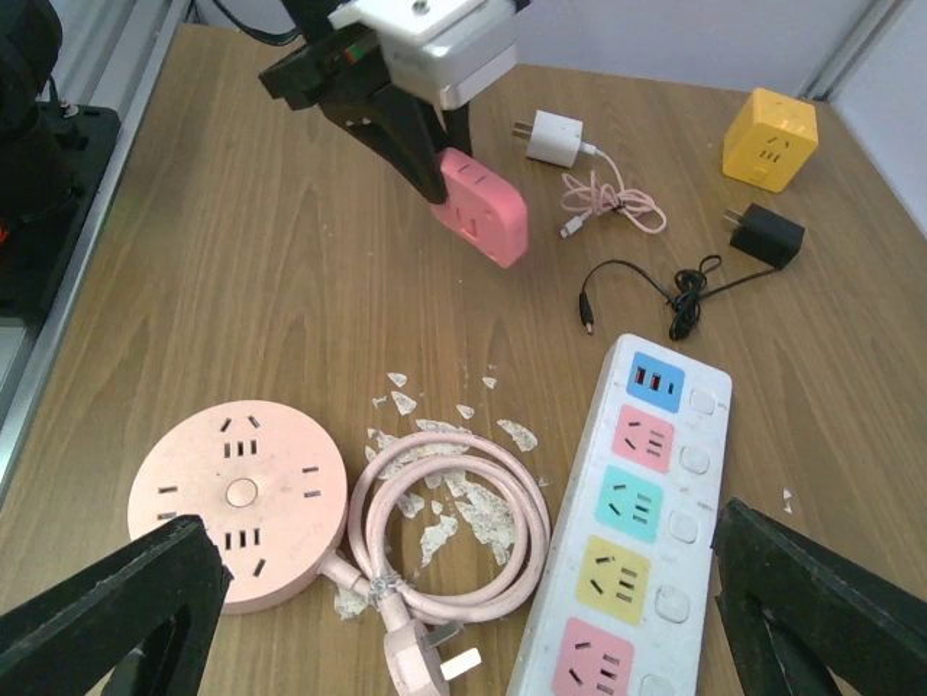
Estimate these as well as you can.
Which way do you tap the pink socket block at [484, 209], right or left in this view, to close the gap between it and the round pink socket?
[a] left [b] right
a

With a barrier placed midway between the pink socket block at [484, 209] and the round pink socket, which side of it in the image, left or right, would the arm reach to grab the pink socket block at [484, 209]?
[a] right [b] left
a

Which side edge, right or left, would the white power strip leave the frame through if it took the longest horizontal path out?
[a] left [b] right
a

